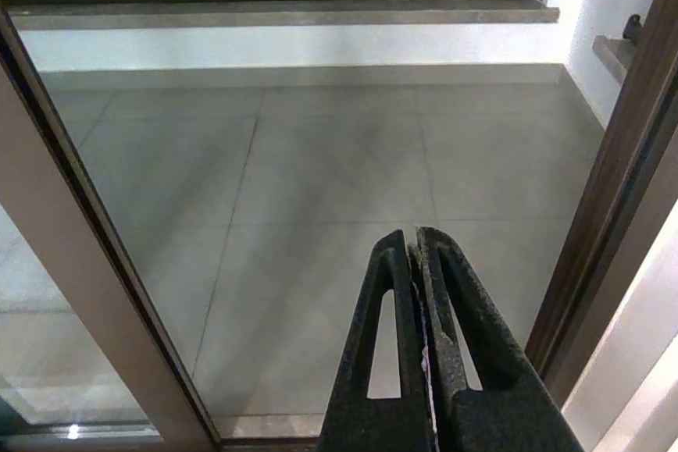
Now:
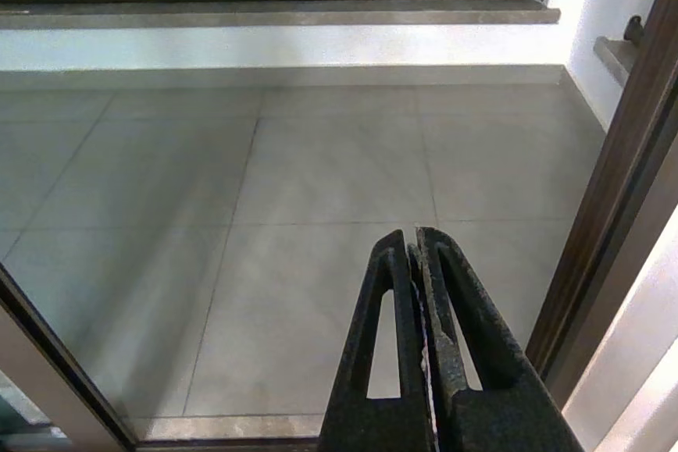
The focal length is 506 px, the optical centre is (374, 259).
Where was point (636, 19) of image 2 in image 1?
[635, 18]
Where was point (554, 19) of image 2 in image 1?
[553, 18]
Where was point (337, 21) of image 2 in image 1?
[335, 21]
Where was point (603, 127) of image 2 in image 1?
[602, 125]
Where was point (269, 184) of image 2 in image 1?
[268, 184]
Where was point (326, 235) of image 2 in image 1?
[325, 235]
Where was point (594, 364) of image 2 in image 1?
[593, 363]
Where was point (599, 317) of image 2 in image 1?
[598, 315]
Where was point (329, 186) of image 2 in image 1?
[328, 185]
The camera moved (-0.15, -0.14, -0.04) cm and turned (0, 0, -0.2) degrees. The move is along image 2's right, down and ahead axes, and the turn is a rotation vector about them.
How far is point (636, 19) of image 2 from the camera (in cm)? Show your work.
In image 1: (635, 18)
Lens distortion: small
Corrected for the turn = (635, 18) rotated by (0, 0, 0.2) degrees = (636, 19)
Shift in x = 636 − 636 = 0 px, too small to triangulate
Estimated depth ≈ 155.8 cm
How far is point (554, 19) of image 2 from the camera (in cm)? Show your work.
In image 1: (553, 18)
Lens distortion: small
Corrected for the turn = (553, 18) rotated by (0, 0, 0.2) degrees = (554, 19)
Shift in x = 554 − 554 = 0 px, too small to triangulate
Estimated depth ≈ 182.9 cm
